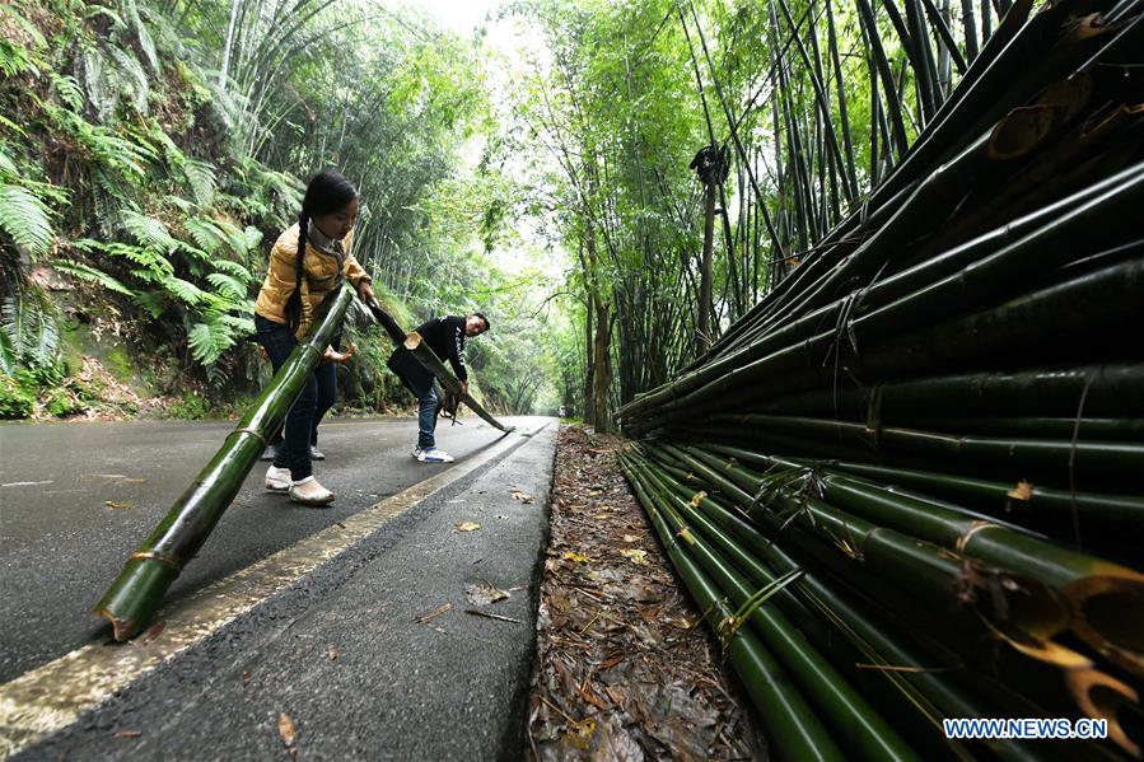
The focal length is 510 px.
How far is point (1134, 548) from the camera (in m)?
0.891
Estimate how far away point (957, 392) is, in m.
1.177
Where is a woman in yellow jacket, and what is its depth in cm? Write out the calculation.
Location: (293, 317)
Endpoints: (290, 498), (326, 169)
Size in the image = sqrt((326 - 290)**2 + (498 - 169)**2) = 331 px
Physical size ~ 151.5 cm
Depth = focal length * physical size / size in the image = 510 * 151.5 / 331 = 233.4 cm
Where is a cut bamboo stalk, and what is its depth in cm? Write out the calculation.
Location: (215, 484)
Endpoints: (113, 634), (350, 290)
Size in the image = sqrt((350 - 113)**2 + (634 - 290)**2) = 418 px
Physical size ~ 118.5 cm
Depth = focal length * physical size / size in the image = 510 * 118.5 / 418 = 144.6 cm
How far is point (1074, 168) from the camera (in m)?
1.129
